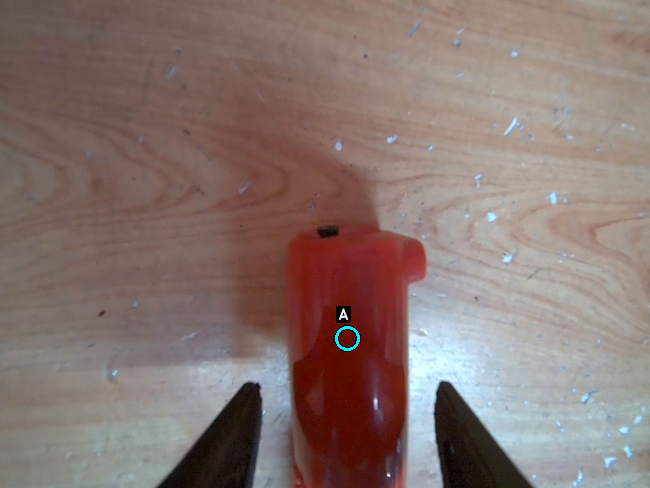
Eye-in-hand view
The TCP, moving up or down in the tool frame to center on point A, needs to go 3.1 centimetres up.
